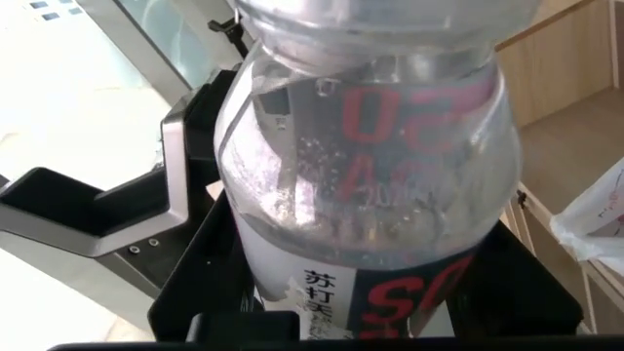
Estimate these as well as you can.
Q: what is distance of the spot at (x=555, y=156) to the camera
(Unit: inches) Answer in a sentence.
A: Seen from the camera, the spot at (x=555, y=156) lies at a depth of 30.4 inches.
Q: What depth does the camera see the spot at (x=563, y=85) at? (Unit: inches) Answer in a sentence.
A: From where the picture was taken, the spot at (x=563, y=85) is about 30.1 inches away.
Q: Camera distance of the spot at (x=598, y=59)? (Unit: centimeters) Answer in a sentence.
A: The spot at (x=598, y=59) appears at a camera distance of 72.7 centimeters.
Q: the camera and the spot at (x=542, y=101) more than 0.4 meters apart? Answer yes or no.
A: Yes.
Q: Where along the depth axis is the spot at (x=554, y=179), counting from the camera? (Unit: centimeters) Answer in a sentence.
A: From the lens, the spot at (x=554, y=179) is about 73.0 centimeters away.
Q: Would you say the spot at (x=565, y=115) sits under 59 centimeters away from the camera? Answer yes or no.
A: No.
